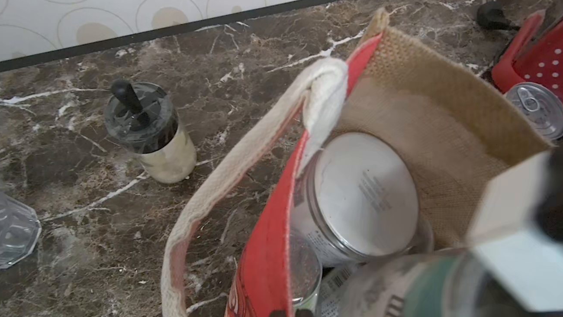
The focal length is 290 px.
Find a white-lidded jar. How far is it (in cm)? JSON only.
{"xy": [365, 193], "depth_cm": 19.5}
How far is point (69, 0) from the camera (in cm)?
39.8
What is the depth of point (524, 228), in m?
0.070
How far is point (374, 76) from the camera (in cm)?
17.9
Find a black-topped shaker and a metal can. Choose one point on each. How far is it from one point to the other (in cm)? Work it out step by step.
Black-topped shaker: pixel (148, 131), depth ≈ 27.1 cm
Metal can: pixel (537, 108), depth ≈ 35.4 cm
Gap across the image ≈ 43.5 cm
Depth gap = 35.4 - 27.1 = 8.3 cm
Total distance = √(gap across the image² + depth gap²) = √(43.5² + 8.3²) = 44.3 cm
